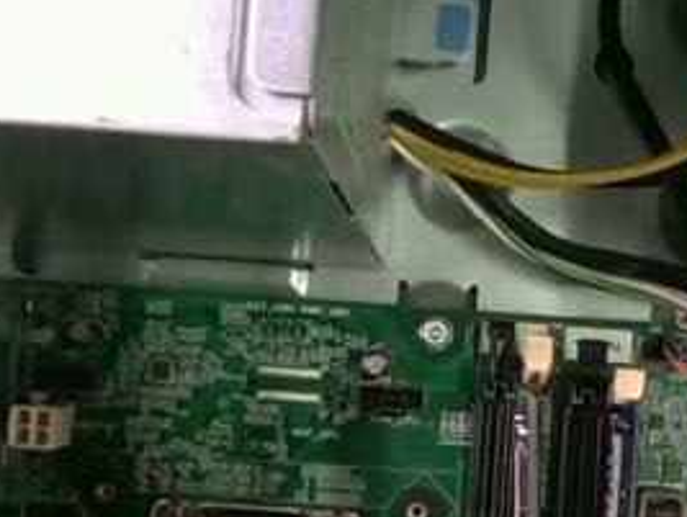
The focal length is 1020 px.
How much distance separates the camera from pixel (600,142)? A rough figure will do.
26cm
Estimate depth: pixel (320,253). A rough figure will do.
23cm
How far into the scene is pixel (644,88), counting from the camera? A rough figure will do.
26cm
